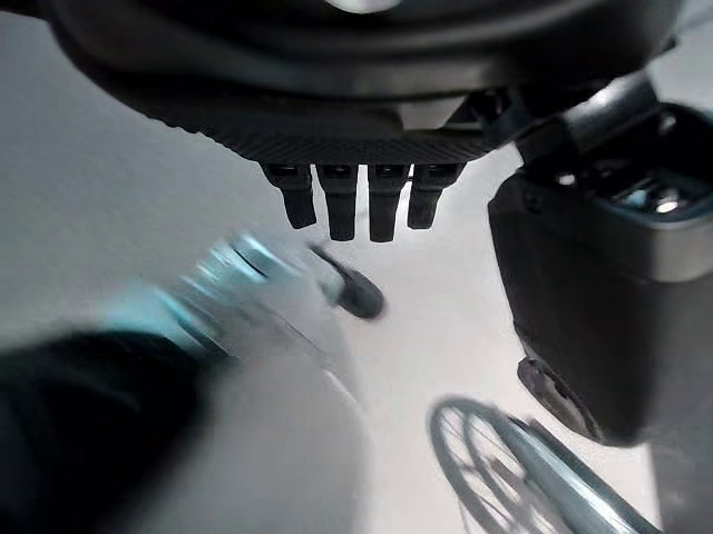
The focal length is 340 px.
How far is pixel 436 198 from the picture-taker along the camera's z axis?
0.145m

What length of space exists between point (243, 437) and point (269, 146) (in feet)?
0.402

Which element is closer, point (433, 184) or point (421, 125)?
point (421, 125)

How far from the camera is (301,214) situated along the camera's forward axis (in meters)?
0.152

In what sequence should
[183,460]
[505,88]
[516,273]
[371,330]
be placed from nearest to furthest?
1. [505,88]
2. [516,273]
3. [183,460]
4. [371,330]

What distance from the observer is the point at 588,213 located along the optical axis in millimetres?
52

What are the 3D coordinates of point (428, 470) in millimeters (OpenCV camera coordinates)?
(95, 329, 580)

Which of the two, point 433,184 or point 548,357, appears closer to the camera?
point 548,357

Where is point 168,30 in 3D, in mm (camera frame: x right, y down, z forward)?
(-27, -33, 44)

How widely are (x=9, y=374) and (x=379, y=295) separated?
20.17 inches

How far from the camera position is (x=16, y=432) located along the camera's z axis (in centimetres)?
8.0

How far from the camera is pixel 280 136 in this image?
0.204 feet

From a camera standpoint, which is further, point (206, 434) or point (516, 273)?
point (206, 434)

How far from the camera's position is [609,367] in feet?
0.204

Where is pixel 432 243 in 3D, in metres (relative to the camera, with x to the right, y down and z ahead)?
(0.106, -0.065, 0.600)

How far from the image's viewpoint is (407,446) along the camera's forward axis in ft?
1.907

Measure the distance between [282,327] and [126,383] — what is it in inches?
4.32

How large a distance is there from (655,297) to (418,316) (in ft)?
1.807

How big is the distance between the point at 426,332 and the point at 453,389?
0.364 feet

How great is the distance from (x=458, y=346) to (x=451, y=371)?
0.146 feet

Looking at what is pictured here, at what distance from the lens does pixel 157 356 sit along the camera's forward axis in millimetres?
124

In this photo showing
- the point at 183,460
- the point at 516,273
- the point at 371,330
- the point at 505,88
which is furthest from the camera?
the point at 371,330

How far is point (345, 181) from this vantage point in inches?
4.93
